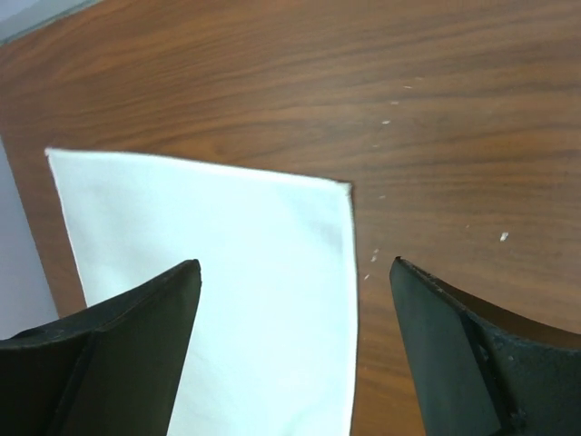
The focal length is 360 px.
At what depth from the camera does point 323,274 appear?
1.043 feet

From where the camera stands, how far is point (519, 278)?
233 millimetres

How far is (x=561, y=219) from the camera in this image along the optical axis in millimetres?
211

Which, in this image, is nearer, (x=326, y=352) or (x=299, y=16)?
(x=299, y=16)

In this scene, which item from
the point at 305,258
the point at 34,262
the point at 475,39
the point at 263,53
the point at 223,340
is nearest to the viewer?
the point at 475,39

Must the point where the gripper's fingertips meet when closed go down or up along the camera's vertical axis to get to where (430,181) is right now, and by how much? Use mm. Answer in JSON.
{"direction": "up", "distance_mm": 47}

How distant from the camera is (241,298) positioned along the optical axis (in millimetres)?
386

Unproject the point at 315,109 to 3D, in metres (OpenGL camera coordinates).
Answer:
(0.014, 0.088, -0.274)

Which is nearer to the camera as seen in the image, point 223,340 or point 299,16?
point 299,16

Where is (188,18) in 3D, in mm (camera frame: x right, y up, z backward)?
(-97, 181, -313)

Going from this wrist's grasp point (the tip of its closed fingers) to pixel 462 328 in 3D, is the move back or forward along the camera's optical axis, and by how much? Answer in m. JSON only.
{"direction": "back", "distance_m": 0.067}

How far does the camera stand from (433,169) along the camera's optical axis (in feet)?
0.79

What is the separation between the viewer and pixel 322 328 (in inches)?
13.29

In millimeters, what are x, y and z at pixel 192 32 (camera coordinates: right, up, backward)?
(-93, 170, -315)

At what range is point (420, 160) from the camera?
0.24 meters

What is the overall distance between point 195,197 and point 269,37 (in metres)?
0.18

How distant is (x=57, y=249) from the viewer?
0.61 metres

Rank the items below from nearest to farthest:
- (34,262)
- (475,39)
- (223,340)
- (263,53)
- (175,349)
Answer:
(175,349), (475,39), (263,53), (223,340), (34,262)

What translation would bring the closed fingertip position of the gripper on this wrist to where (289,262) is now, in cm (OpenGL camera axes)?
(-0.7, -1.9, -18.6)

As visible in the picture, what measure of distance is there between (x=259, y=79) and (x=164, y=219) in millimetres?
208

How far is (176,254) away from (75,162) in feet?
0.70

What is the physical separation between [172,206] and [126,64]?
6.15 inches

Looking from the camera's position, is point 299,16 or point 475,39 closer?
point 475,39

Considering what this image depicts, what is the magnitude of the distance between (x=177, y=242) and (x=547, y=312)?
35.9cm

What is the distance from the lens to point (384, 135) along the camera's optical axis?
9.94 inches

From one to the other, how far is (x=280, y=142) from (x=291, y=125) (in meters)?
0.02

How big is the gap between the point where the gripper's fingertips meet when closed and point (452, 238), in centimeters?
14.8
